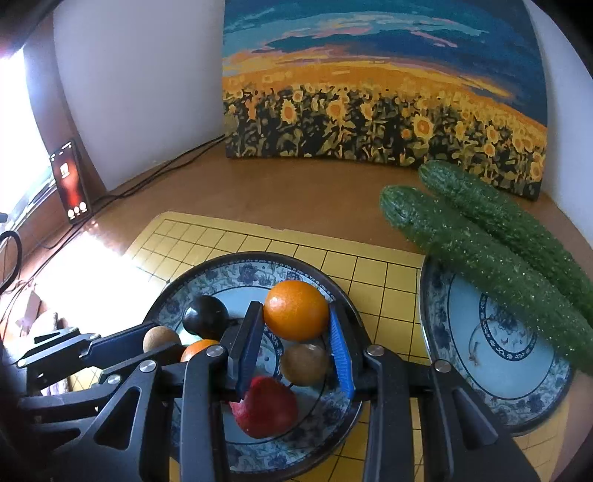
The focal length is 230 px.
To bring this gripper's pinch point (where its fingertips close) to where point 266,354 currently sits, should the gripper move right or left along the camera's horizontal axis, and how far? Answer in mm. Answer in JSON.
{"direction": "left", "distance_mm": 19}

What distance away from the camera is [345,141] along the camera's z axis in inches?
10.16

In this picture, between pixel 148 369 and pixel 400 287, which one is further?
pixel 400 287

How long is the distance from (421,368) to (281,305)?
7.0cm

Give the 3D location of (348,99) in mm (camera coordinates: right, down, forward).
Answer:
(63, -181, 229)

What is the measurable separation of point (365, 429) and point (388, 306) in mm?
79

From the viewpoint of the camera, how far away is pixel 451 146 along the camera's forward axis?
0.702ft

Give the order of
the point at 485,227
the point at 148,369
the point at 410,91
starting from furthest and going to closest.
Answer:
the point at 410,91 > the point at 485,227 > the point at 148,369

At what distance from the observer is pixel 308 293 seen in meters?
0.112

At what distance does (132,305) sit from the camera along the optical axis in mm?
156

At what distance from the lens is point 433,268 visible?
0.132 metres

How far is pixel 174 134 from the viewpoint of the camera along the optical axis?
0.342 m

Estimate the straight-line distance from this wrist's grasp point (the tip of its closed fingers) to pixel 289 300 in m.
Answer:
0.024

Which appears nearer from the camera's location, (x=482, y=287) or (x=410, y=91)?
(x=482, y=287)

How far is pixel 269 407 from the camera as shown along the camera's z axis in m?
0.079

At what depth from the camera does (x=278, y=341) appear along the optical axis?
0.126 metres

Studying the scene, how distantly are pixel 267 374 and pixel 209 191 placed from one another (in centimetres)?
22.4

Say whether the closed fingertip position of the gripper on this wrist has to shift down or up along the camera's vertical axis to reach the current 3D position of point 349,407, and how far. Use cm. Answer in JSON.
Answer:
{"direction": "down", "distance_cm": 4.0}

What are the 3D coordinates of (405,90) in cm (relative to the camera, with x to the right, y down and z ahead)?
(12.9, -18.9, 20.0)

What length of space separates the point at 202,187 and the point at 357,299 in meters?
0.235

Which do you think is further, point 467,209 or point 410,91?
point 410,91

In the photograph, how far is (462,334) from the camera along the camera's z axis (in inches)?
4.25

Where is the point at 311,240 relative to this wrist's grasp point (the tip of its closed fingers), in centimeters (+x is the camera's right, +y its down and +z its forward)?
(1.1, -4.4, 5.5)

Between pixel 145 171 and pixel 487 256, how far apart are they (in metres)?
0.514

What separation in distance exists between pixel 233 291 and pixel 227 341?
0.071 meters

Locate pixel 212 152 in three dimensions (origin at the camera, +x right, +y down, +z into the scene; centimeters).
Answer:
(-14.4, -16.6, 34.9)

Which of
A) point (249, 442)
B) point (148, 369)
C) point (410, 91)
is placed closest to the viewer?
point (148, 369)
